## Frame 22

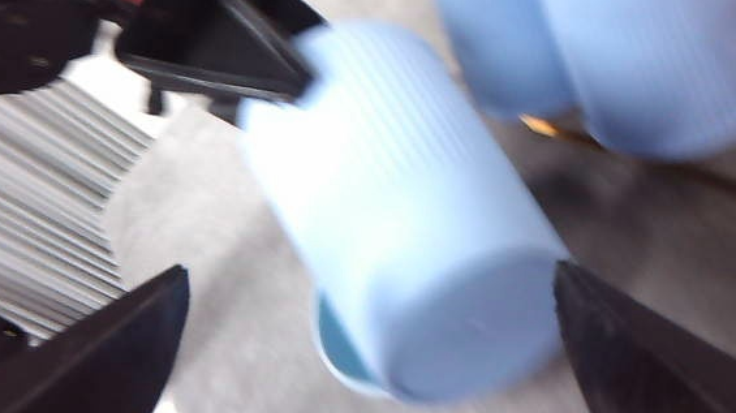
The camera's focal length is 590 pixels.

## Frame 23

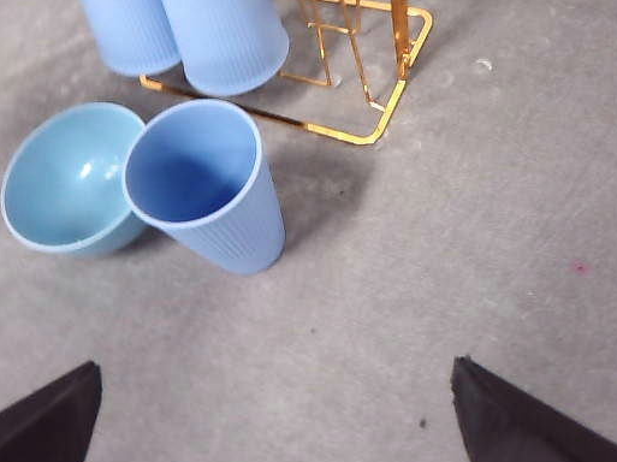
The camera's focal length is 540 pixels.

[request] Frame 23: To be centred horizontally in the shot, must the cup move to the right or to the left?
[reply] Right
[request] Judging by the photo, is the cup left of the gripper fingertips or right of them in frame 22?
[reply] Right
